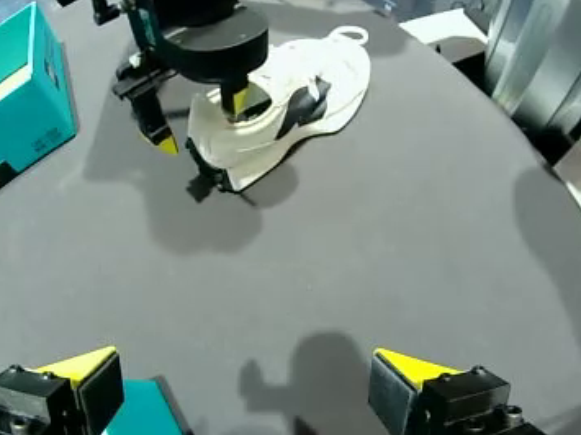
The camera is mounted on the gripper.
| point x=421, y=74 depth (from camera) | 0.506 metres |
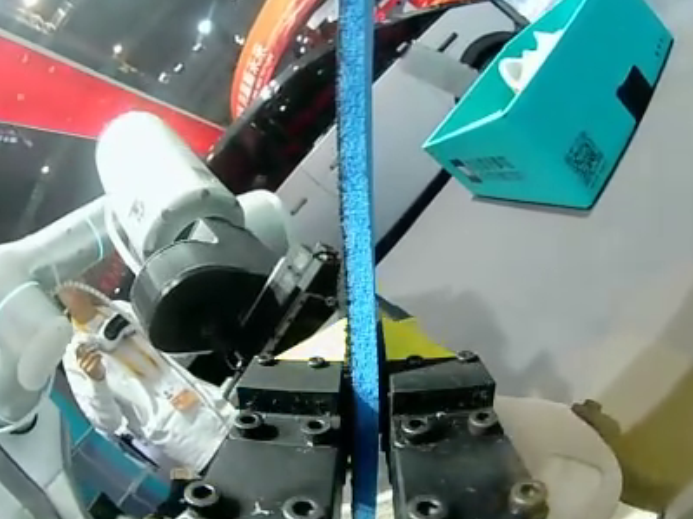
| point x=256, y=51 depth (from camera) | 5.430 metres |
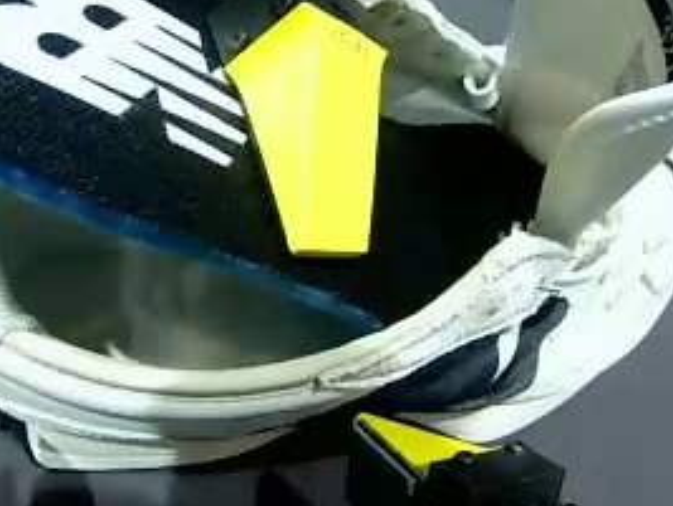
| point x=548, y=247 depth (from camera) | 0.104 metres |
